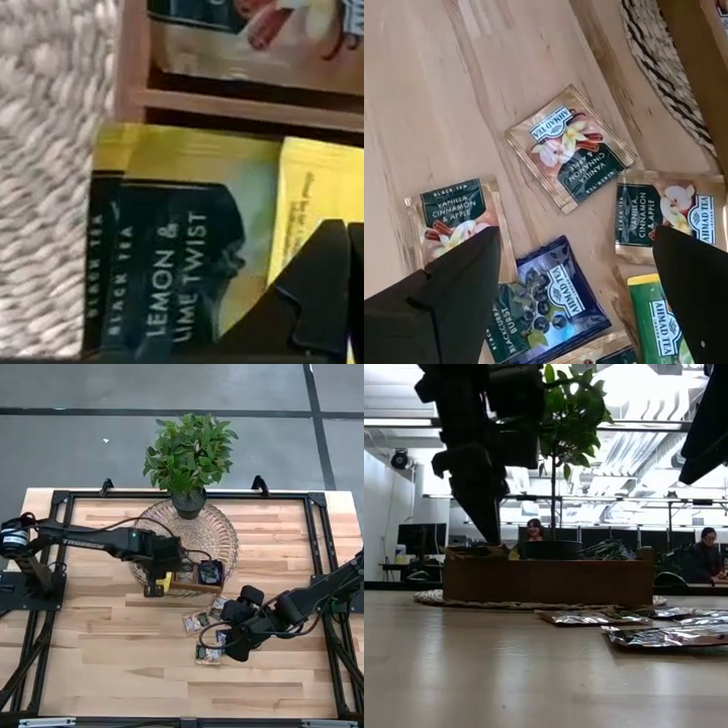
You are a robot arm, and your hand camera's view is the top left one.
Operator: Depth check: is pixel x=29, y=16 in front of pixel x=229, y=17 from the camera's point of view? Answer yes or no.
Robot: no
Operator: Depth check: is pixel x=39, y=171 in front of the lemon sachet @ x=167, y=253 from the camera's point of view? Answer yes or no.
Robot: no
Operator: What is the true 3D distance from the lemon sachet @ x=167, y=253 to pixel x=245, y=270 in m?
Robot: 0.018 meters
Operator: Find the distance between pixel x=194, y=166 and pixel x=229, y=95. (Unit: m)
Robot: 0.022 meters
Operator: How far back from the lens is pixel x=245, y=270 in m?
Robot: 0.126 meters
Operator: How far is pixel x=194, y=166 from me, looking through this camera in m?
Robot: 0.124 meters
